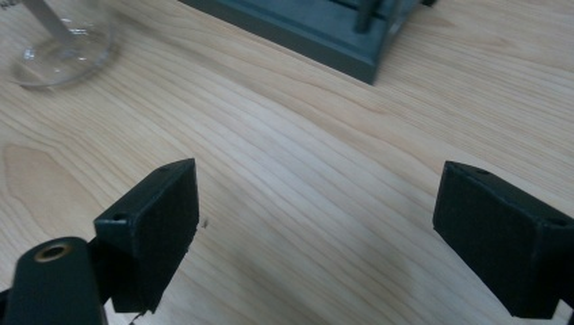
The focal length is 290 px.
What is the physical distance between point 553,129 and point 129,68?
23.7cm

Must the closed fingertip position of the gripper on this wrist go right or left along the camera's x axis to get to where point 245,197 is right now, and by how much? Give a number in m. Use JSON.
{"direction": "left", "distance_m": 0.027}

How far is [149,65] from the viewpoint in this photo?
0.594 ft

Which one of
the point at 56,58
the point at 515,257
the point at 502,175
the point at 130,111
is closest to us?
the point at 515,257

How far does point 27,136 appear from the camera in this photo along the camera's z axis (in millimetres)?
154

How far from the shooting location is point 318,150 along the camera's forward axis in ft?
0.471

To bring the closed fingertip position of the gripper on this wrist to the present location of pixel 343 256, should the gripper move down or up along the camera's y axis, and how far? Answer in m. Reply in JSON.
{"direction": "down", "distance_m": 0.029}

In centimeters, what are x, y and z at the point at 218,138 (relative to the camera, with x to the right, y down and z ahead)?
(-3.4, -1.2, 15.0)

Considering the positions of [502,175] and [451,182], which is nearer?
[451,182]

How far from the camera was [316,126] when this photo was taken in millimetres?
152

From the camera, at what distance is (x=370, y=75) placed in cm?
16.1

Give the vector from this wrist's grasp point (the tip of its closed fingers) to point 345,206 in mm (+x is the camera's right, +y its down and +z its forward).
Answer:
(17, 11, 16)

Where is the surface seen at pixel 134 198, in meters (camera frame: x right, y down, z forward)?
(-0.035, 0.008, 0.068)

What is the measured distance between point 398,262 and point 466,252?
3.9 centimetres

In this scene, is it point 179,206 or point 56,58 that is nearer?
point 179,206

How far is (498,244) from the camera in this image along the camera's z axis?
0.228 feet

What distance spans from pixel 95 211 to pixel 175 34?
127mm

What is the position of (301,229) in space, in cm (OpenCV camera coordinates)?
(0.6, 2.8, 12.3)

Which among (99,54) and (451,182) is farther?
(99,54)

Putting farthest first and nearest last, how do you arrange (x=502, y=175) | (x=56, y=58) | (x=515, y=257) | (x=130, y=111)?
(x=56, y=58) > (x=130, y=111) > (x=502, y=175) > (x=515, y=257)

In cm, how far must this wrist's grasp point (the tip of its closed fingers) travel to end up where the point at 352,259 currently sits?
3.5

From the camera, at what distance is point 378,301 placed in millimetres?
108

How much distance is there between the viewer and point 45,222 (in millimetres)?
128

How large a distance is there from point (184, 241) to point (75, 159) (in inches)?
4.01

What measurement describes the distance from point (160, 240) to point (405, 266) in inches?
3.59

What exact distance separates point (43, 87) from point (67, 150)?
5.6cm

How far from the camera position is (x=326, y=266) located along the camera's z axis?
115 millimetres
